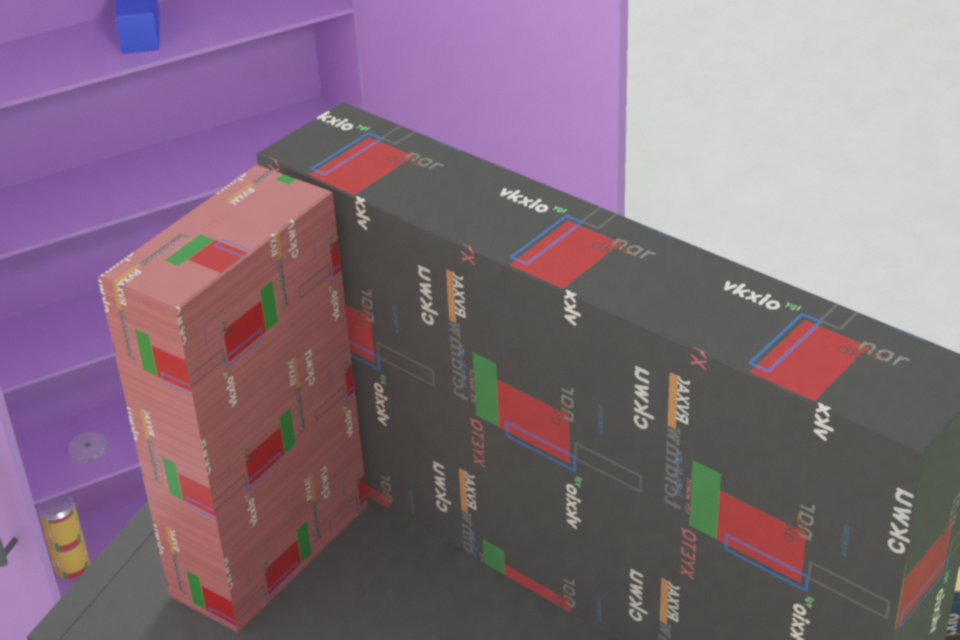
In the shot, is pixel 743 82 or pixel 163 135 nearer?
pixel 163 135

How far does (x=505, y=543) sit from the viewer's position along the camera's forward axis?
2.304ft

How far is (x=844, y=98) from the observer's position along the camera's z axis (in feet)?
11.43

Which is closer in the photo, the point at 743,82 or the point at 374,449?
the point at 374,449

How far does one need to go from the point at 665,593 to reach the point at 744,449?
0.10m

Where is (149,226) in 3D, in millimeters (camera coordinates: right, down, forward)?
(-469, -133, 2322)

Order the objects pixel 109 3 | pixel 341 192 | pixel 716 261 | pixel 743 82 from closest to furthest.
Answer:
pixel 716 261 → pixel 341 192 → pixel 109 3 → pixel 743 82

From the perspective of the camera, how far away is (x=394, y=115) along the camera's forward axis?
2.16 metres

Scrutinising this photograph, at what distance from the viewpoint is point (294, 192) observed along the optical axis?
647 millimetres

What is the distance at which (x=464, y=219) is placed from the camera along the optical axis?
0.63 meters

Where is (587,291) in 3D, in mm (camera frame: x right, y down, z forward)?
(39, -10, 593)

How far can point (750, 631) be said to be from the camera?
0.62 metres

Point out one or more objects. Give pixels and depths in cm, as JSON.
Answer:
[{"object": "box", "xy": [240, 390], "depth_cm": 63.9}]

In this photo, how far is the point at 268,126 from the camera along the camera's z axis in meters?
2.28

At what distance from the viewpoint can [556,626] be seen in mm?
691

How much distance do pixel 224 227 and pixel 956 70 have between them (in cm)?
318.2

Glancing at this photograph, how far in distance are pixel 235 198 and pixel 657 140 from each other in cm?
279.1

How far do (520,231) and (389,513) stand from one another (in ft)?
0.60
